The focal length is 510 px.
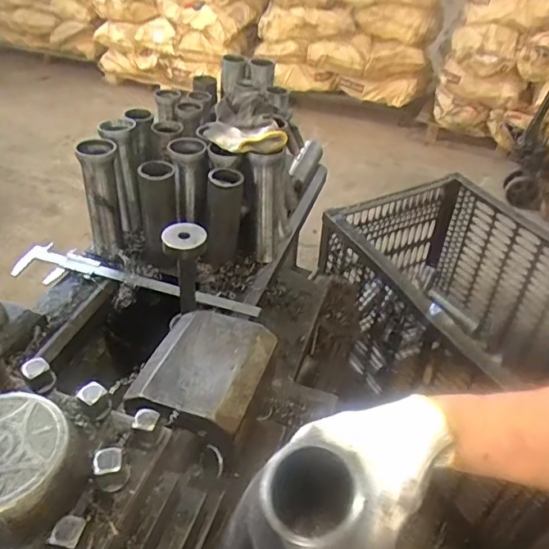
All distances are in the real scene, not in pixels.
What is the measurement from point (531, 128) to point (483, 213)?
137.0 centimetres

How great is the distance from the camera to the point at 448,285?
172.3 centimetres

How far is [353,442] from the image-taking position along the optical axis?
1.099 ft

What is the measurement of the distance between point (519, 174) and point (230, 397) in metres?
2.530

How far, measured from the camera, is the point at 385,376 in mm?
1471

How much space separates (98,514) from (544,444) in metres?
0.308

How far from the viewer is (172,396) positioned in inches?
18.98

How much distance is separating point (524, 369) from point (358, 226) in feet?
2.387

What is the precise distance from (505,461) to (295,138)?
2.082 ft

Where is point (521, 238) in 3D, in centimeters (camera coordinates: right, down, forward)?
(68.5, -10.1, 140.5)

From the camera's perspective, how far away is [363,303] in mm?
1393

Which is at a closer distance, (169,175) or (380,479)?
(380,479)

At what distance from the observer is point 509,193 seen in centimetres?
267.4

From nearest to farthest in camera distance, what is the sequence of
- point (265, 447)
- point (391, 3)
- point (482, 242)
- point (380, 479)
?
point (380, 479) → point (265, 447) → point (482, 242) → point (391, 3)

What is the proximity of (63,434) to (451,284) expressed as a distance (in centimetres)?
158.0

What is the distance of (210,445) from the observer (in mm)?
490

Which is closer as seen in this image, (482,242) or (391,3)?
(482,242)

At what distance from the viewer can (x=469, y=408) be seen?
37.1 centimetres

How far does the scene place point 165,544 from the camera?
404 mm

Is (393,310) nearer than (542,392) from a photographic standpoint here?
No

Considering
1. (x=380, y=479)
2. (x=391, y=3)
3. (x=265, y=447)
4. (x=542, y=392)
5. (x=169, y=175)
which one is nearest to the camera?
(x=380, y=479)

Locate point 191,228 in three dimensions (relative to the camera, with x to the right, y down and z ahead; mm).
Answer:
(-103, -57, 628)

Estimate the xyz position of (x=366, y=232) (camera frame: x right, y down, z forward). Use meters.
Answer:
(0.273, -0.125, 1.502)
